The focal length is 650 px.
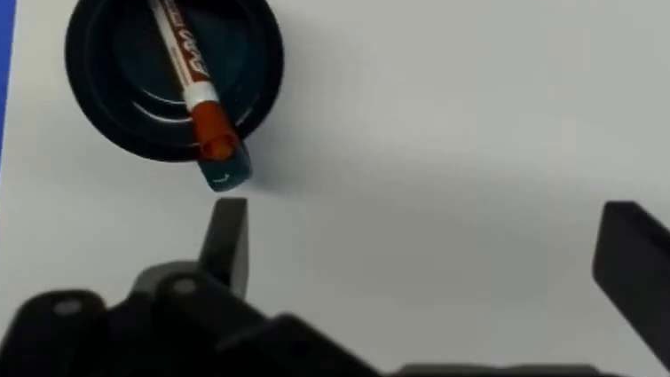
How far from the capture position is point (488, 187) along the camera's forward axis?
0.462 m

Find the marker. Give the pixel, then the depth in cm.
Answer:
[187, 52], 32.8 cm

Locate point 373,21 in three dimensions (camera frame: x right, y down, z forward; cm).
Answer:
(2.4, -10.5, 40.7)

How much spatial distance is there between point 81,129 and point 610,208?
32.8cm

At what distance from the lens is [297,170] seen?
17.00 inches

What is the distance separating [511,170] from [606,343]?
0.173m

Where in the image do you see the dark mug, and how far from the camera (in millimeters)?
[79,88], 304 millimeters

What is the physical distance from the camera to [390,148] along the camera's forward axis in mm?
439

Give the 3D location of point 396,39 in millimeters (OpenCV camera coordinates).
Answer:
(39, -95, 414)

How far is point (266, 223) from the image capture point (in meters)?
0.441

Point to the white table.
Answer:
[478,97]

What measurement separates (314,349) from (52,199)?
0.361 meters

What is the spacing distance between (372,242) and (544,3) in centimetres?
19.6

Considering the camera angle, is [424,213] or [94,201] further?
[424,213]

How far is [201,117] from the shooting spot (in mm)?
313

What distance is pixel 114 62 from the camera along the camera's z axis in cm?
36.2

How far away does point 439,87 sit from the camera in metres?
0.430

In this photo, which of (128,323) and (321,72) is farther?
(321,72)

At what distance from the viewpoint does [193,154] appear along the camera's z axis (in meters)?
0.329

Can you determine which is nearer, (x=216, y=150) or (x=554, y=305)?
(x=216, y=150)
